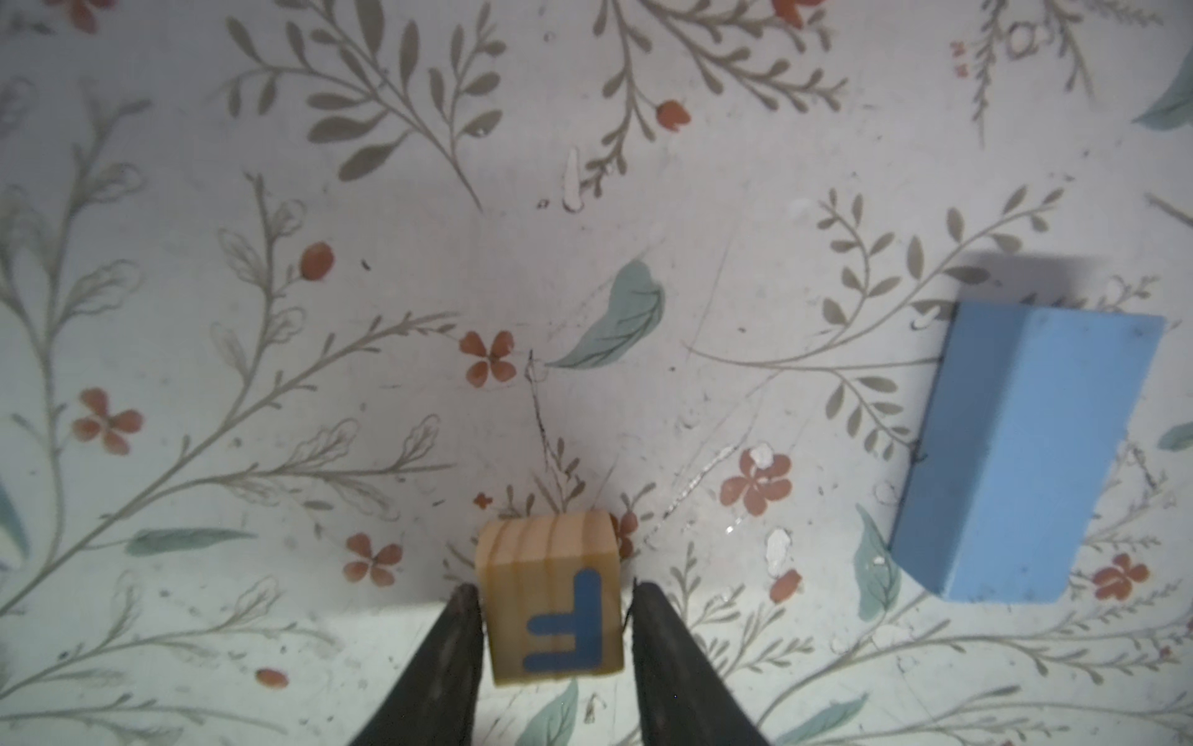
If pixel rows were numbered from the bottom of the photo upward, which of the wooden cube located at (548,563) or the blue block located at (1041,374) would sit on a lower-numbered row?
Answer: the wooden cube
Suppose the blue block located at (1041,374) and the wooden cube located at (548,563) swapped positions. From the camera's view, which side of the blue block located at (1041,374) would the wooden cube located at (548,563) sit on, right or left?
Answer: right
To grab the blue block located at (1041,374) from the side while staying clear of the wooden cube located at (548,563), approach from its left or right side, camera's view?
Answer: right
